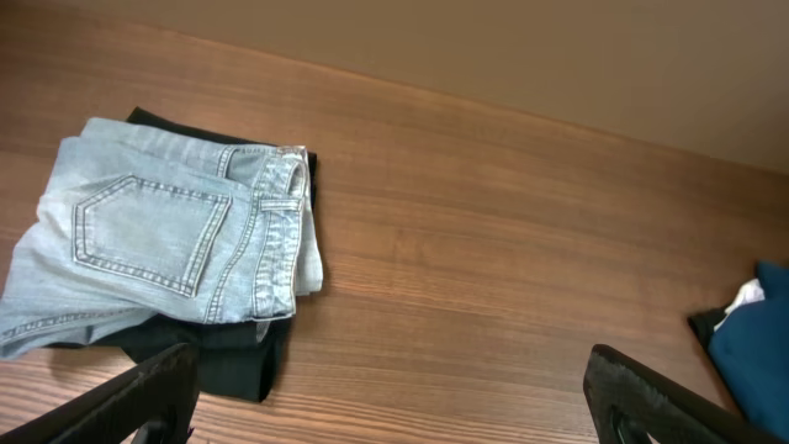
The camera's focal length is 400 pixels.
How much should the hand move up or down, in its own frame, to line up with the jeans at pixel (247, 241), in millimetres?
down: 142
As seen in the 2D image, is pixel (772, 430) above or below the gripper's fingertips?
below
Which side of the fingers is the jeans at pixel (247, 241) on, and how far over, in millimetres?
left: 166
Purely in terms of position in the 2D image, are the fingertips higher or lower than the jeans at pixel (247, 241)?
lower
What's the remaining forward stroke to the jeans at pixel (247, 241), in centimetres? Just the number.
32.0
